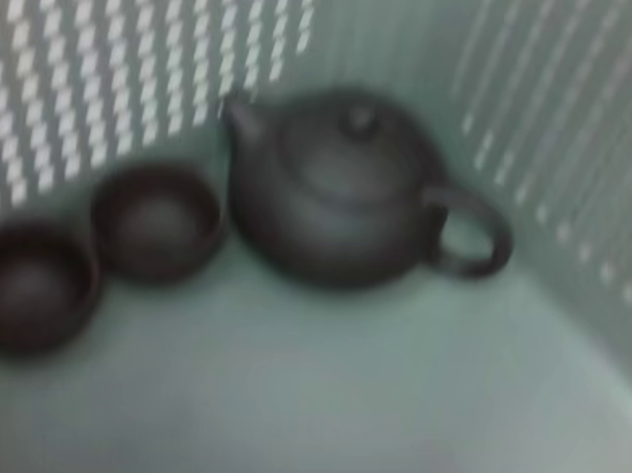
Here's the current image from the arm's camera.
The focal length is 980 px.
Please determine how far apart pixel 180,236 and pixel 15,305 are.
A: 4.8 in
B: 2.4 in
C: 1.2 in
B

At what distance from the camera does pixel 15,305 appear?
A: 21.8 in
B: 7.7 in
C: 13.0 in
C

how far away is pixel 201,162 from the camera in this shot
A: 39.9 in
B: 24.2 in
C: 14.7 in
D: 65.5 in
C

How far off is pixel 564,309 from whoever took this picture?
A: 31.4 in
B: 14.3 in
B

So how far away from us is pixel 180,236 in this picture?
A: 30.3 in
B: 14.0 in
C: 65.8 in
B

I want to know how far pixel 319,42 is from pixel 201,162.
A: 2.5 in
B: 1.2 in
A

